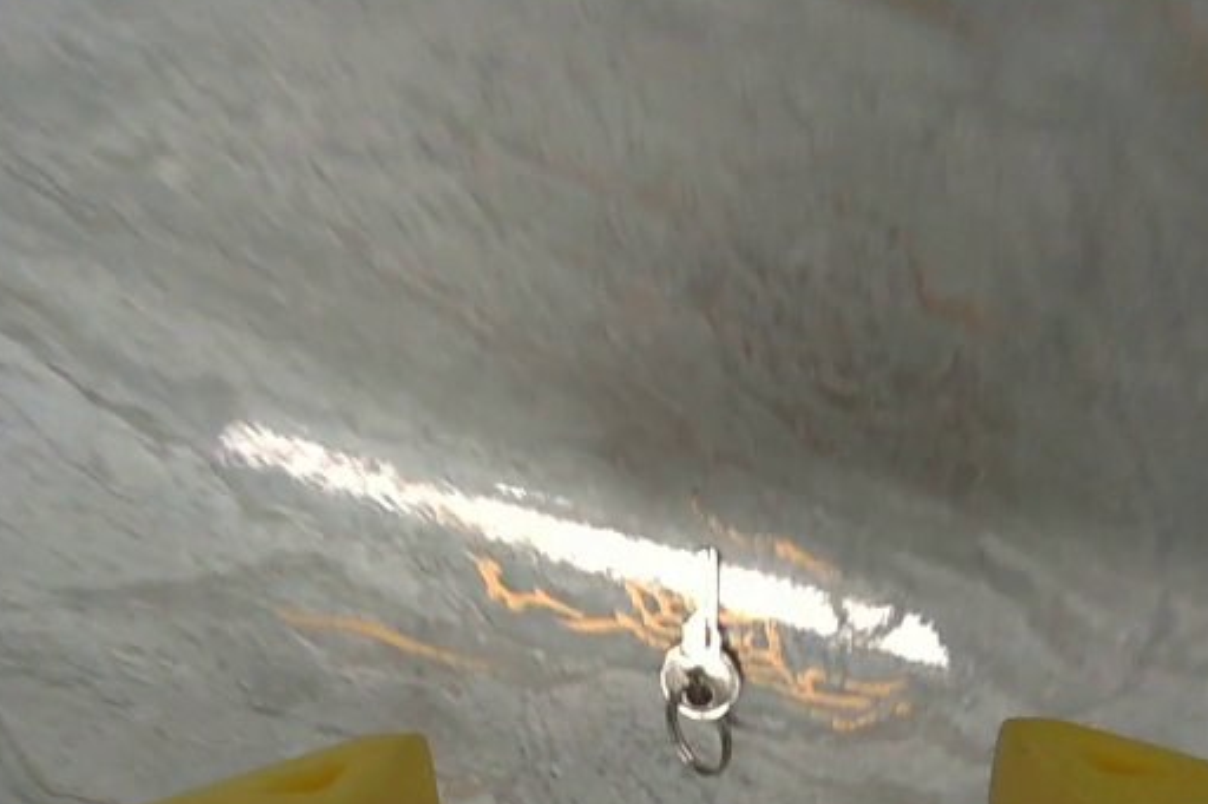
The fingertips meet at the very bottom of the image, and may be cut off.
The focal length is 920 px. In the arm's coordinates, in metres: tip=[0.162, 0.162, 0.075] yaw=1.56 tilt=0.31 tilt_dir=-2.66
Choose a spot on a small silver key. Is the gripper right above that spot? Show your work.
Small silver key: pixel (701, 658)
Going straight down, the gripper lands at: (766, 569)
Error right in the image: about -0.011 m
Error up in the image: about -0.016 m
Image right, in the arm's axes = (cos(yaw), sin(yaw)) = (cos(1.56), sin(1.56)) = (0.011, 1.000)
Image up, in the arm's axes = (-sin(yaw), cos(yaw)) = (-1.000, 0.011)
Move = error right * image right + error up * image up = -0.011 * (0.011, 1.000) + (-0.016) * (-1.000, 0.011) = (0.016, -0.011) m
New position = tip + move = (0.162, 0.162) + (0.016, -0.011) = (0.178, 0.151) m
Length of the move = sqrt(0.016^2 + (-0.011)^2) = 0.019 m
Lined up (within 0.02 m)? 0.019 < 0.02, so yes
